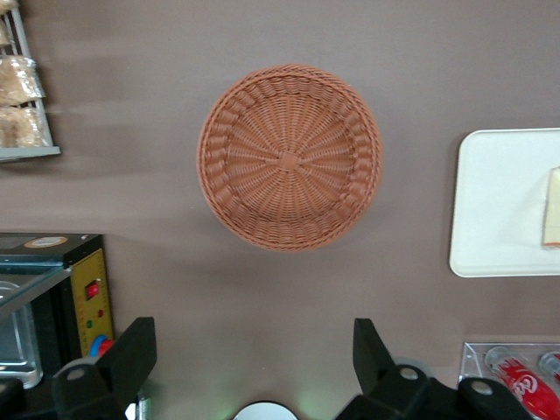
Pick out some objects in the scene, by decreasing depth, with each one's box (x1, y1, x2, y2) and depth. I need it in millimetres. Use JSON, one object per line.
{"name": "white rectangular tray", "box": [450, 129, 560, 277], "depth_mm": 592}
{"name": "red soda bottle", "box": [485, 346, 560, 420], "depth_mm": 584}
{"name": "round wicker basket", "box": [198, 65, 382, 251], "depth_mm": 577}
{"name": "plastic wrapped bread", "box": [0, 108, 48, 147], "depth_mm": 554}
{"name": "gray metal rack", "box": [0, 8, 61, 163], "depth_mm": 546}
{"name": "plastic wrapped bread", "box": [0, 55, 44, 106], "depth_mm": 536}

